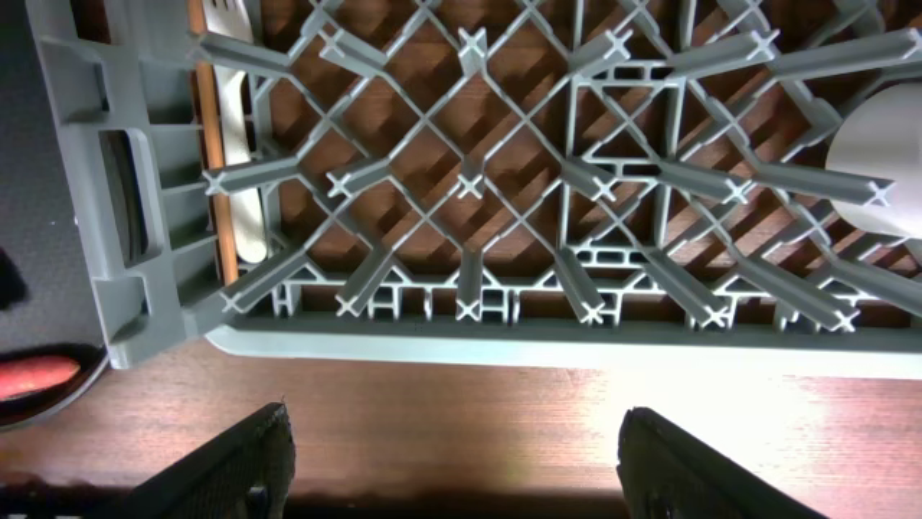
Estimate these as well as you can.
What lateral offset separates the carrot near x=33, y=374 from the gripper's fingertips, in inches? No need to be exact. Just about 11 in left.
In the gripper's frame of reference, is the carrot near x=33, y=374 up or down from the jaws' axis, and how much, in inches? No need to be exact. Go 5 in down.
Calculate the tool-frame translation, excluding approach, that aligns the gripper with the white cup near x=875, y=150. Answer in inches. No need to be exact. Move 8 in right and 1 in up.
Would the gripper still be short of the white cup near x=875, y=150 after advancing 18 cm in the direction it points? no
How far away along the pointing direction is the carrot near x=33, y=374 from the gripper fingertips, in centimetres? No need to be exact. Still 18 cm.
